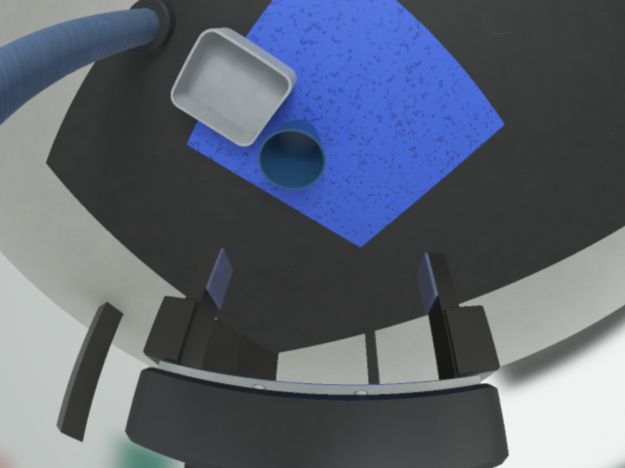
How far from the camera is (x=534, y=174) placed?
1.284 ft

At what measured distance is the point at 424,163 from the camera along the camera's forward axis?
1.342 ft

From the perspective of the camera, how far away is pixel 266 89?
1.131 feet

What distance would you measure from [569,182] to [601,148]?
115 mm

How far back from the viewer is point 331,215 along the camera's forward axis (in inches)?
19.58

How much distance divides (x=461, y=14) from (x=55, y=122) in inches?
74.77

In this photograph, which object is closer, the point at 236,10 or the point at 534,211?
the point at 236,10

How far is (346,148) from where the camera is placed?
40.5 cm

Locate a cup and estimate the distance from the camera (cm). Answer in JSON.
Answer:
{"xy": [292, 156], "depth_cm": 41.2}

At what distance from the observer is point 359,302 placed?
688mm

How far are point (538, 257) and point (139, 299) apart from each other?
2773mm

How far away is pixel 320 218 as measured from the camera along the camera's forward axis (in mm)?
503

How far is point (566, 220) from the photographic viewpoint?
0.46 m

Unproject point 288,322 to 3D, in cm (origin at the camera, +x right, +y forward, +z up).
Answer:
(-7.3, 77.6, -25.9)

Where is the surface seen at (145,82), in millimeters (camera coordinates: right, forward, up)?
(-274, 334, 238)

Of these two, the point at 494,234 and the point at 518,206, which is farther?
the point at 494,234

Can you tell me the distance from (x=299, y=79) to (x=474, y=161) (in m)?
0.31

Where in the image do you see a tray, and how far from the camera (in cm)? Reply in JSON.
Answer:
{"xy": [231, 85], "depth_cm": 34.1}

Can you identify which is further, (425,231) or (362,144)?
(425,231)
